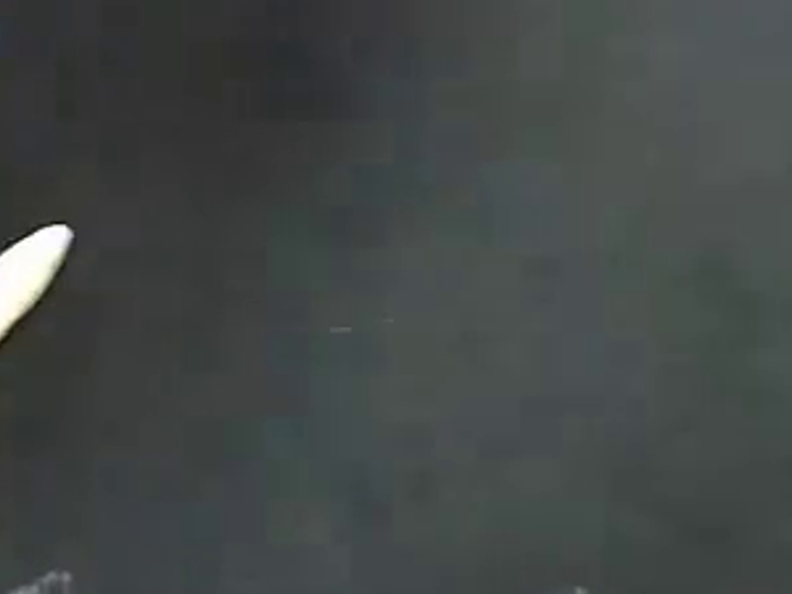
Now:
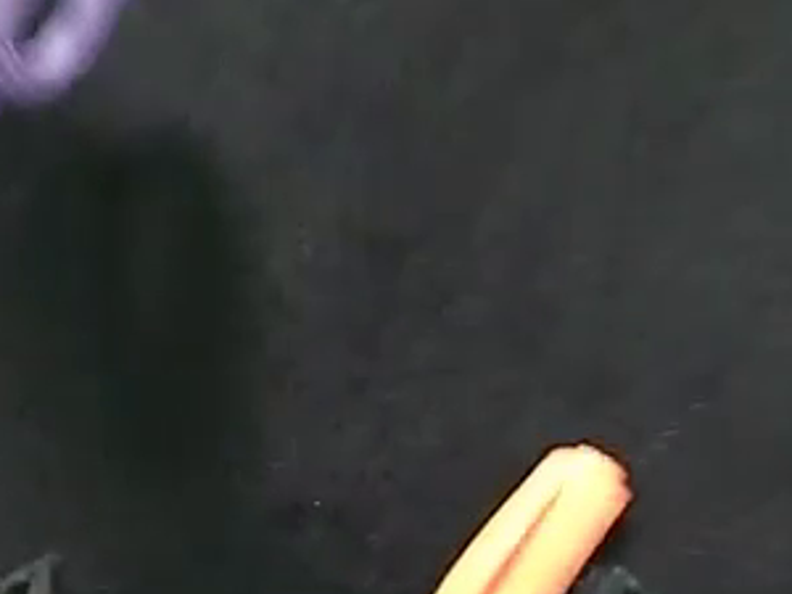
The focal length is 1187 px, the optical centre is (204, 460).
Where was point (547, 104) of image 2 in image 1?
out of view
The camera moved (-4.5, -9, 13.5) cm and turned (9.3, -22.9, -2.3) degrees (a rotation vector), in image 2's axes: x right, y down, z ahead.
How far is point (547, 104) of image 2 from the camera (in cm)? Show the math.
Match in image 1: out of view, so can't triangulate
Depth ≈ 18.6 cm
